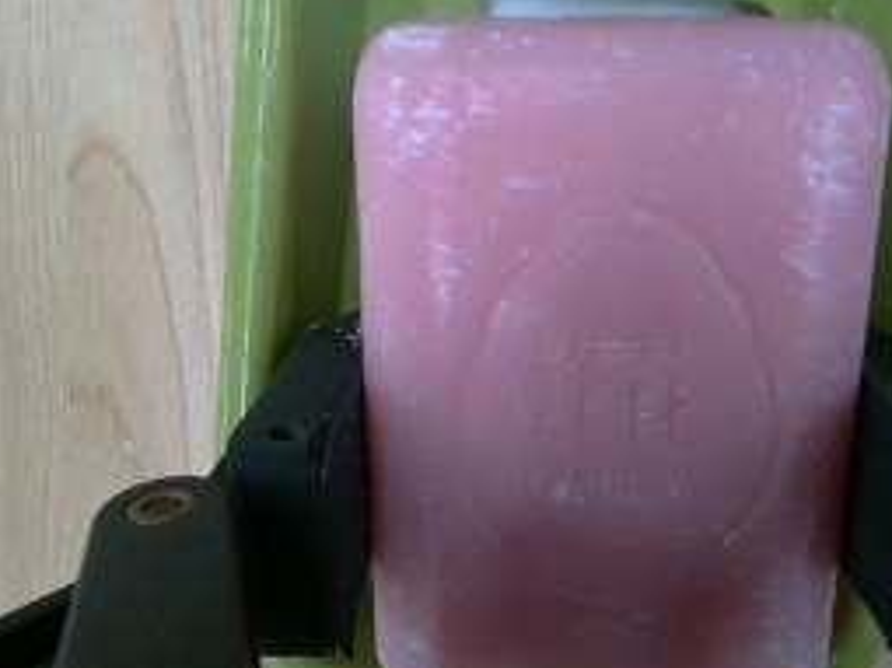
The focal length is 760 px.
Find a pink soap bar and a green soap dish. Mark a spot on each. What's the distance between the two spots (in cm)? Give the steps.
Pink soap bar: at (620, 358), depth ≈ 6.7 cm
Green soap dish: at (281, 148), depth ≈ 9.0 cm
Offset in the image plane ≈ 4.5 cm
Depth offset = 9.0 - 6.7 = 2.3 cm
Distance = sqrt(offset in the image plane^2 + depth offset^2) = sqrt(4.5^2 + 2.3^2) = 5.1 cm
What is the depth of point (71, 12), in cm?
12.0
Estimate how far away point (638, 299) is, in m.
0.066
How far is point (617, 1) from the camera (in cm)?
9.9
